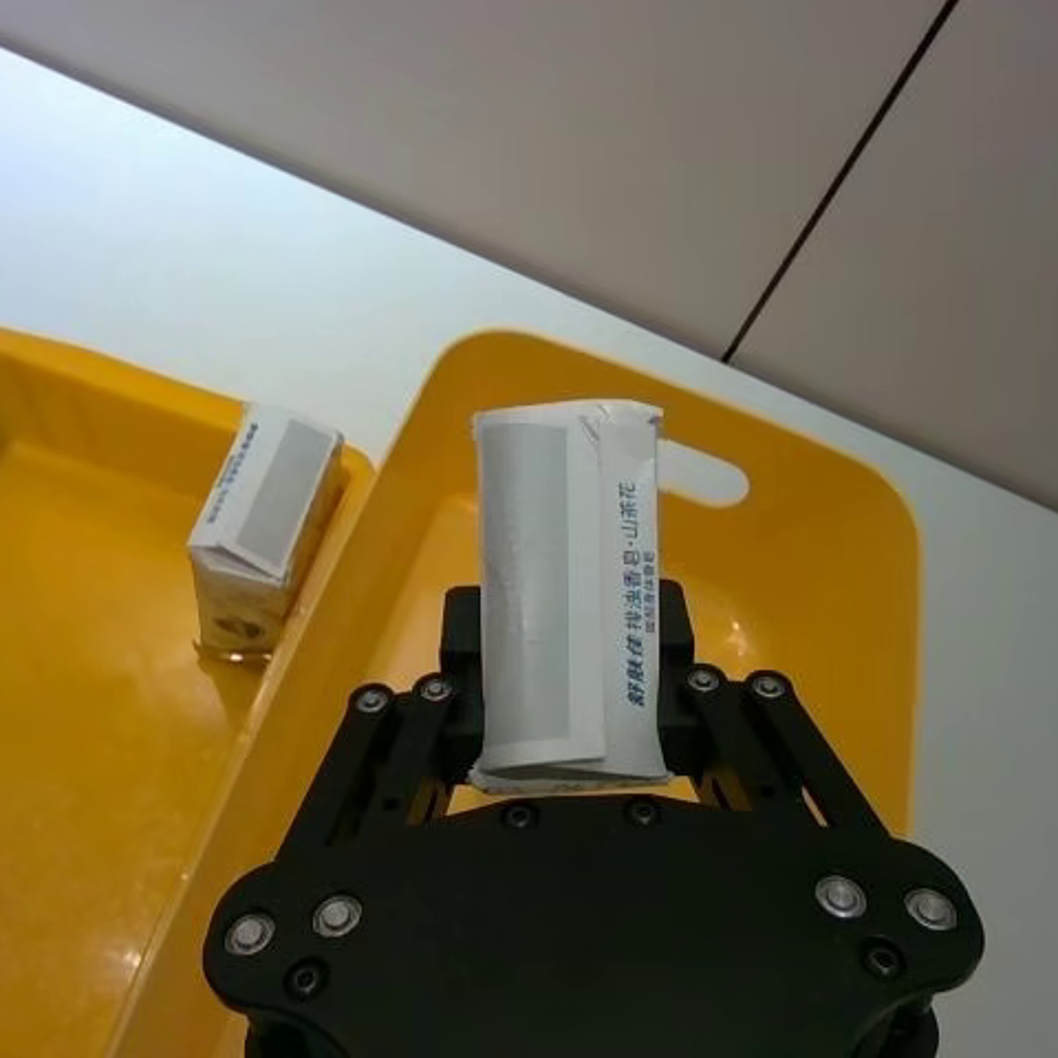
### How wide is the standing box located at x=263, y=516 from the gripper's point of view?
To grasp the standing box located at x=263, y=516, the gripper must open about 3.8 centimetres.

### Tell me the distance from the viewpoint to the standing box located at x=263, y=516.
From where the picture was taken, the standing box located at x=263, y=516 is about 28.0 centimetres away.

